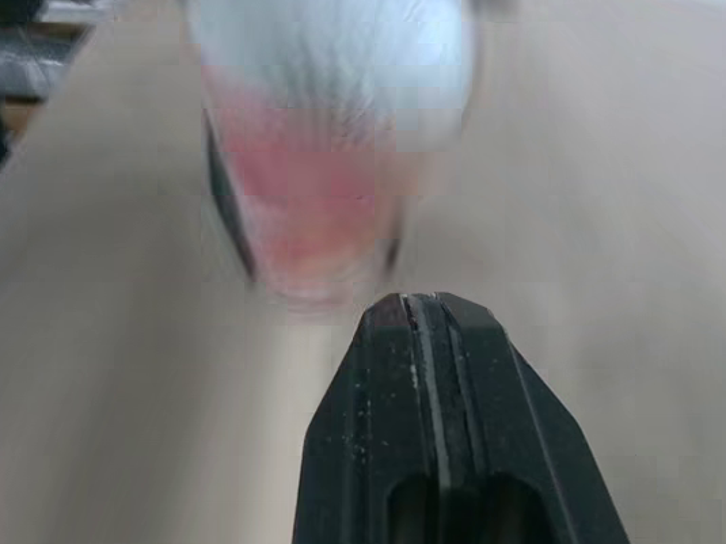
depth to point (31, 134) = 366 mm.
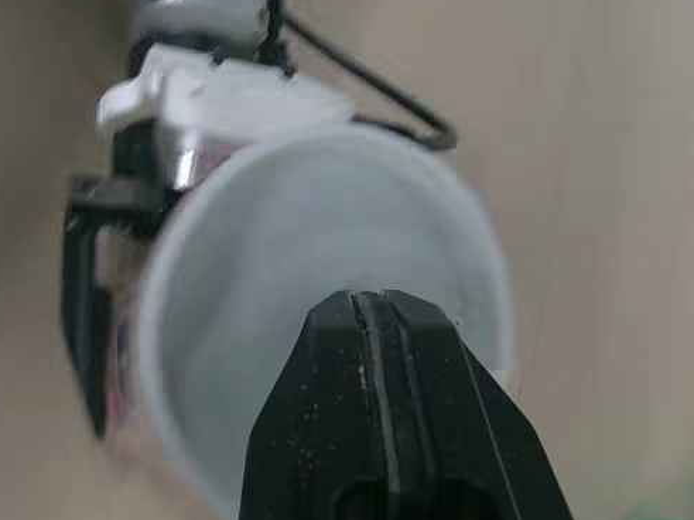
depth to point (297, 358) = 73 mm.
